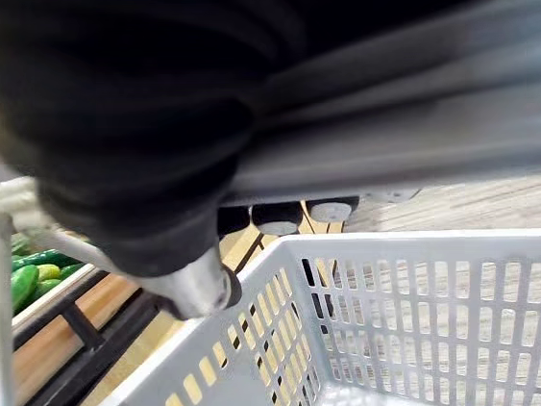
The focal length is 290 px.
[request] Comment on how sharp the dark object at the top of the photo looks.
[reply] It is blurry and out of focus.
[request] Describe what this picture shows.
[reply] A blurry black and silver gripper hangs over a light grey slotted plastic basket, with green produce in a wood-trimmed display at the left and a pale wood-look floor behind.
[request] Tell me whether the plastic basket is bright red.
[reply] No, it is light grey or white.
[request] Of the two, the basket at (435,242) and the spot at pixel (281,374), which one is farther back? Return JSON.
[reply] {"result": "spot at pixel (281,374)"}
